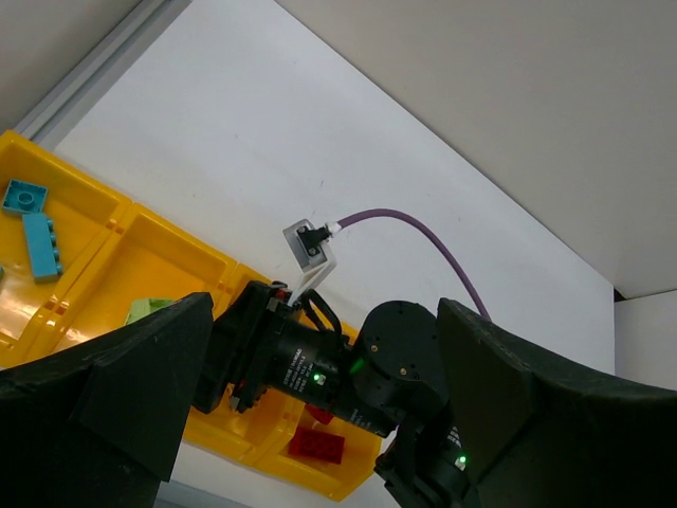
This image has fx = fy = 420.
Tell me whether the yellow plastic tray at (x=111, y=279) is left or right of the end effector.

Left.

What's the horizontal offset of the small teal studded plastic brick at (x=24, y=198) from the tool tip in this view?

Left by 31.0 cm.

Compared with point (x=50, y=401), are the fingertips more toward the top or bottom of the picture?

Top.

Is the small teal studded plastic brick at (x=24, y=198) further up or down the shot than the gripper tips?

Up.

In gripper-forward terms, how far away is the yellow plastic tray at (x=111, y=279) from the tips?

18.0 cm.

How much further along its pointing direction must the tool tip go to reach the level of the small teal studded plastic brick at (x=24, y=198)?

22.3 cm.

